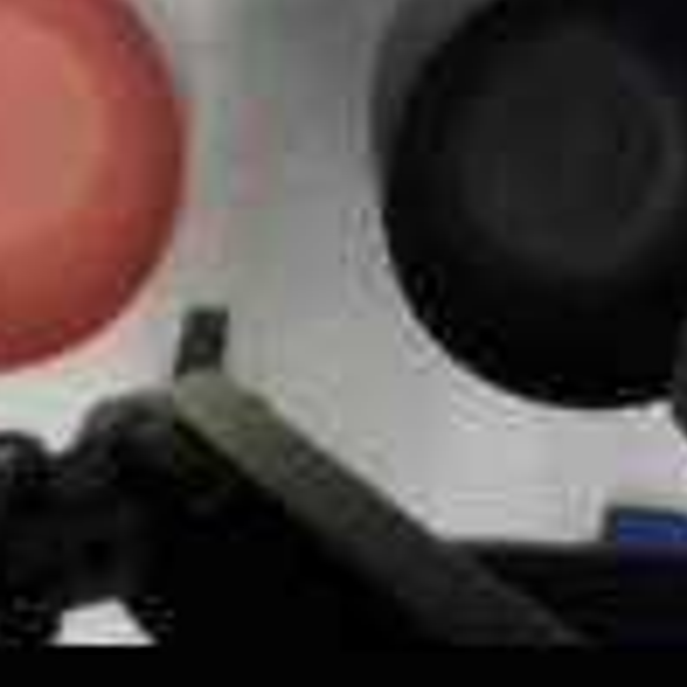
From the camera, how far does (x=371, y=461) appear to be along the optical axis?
417 millimetres

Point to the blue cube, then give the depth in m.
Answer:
(669, 523), 0.430 m

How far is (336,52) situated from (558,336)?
0.508 ft

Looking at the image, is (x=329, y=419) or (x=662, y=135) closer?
(x=662, y=135)

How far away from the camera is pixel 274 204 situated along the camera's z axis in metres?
0.366

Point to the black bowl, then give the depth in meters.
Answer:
(621, 170), 0.369 meters

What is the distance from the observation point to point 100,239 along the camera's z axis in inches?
13.89

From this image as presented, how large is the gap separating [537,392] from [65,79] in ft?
0.765

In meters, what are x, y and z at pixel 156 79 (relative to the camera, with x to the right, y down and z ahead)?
(-0.070, -0.098, 0.300)

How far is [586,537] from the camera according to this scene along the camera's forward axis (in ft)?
1.454

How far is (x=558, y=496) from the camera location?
0.432 metres

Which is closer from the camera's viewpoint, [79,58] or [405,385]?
[79,58]

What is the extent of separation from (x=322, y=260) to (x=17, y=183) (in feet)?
0.455

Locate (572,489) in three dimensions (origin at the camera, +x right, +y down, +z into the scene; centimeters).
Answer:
(11.0, 6.9, 43.1)

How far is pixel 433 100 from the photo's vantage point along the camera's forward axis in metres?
0.324

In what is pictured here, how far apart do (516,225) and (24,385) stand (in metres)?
0.236

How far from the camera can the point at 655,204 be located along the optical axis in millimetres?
375

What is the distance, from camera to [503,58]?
34.3 centimetres
